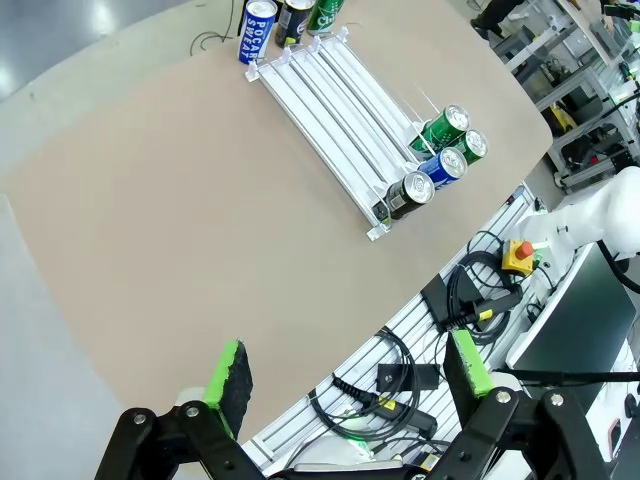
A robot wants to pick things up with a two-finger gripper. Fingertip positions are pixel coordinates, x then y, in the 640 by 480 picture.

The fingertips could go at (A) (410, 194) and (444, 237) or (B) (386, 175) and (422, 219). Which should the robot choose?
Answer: B

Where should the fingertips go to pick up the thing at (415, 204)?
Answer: [[399, 169], [417, 218]]

